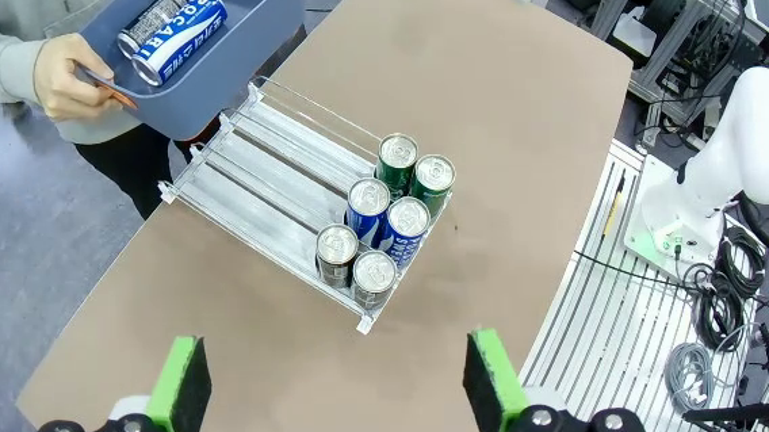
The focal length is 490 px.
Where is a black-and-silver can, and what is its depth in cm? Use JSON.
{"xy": [337, 248], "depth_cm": 58.1}
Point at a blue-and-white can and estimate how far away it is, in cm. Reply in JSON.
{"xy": [406, 228], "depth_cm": 57.4}
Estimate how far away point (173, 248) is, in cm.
70.7
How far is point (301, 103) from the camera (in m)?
0.82
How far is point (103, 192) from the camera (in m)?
1.73
